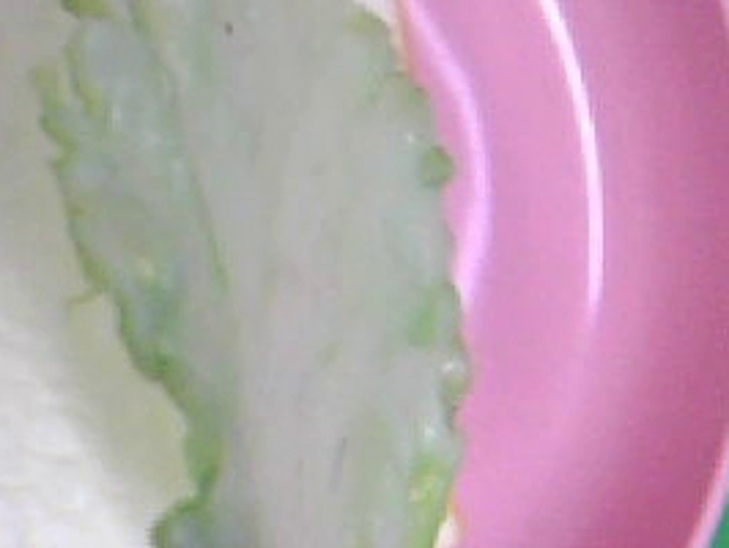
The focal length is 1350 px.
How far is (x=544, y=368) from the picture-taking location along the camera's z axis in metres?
0.233

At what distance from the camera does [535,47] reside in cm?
22.2

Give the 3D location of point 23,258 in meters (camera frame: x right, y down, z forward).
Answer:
(-0.045, -0.002, 0.174)

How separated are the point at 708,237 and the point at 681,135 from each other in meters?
0.017

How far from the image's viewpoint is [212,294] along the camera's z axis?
0.121 m

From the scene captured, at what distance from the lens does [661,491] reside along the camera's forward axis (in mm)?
227

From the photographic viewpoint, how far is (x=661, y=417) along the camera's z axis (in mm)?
228

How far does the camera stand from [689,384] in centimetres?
22.7

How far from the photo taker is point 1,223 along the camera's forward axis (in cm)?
17.2

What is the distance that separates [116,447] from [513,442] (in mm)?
77

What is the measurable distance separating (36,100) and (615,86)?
0.097 m

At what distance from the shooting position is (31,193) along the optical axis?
6.81 inches

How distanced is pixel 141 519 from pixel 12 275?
0.040 m

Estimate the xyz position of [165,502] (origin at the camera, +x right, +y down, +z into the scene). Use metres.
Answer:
(-0.028, 0.032, 0.188)

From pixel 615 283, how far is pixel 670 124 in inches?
1.09

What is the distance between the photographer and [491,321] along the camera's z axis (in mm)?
230

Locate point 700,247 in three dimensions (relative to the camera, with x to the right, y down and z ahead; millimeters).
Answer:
(54, -4, 224)
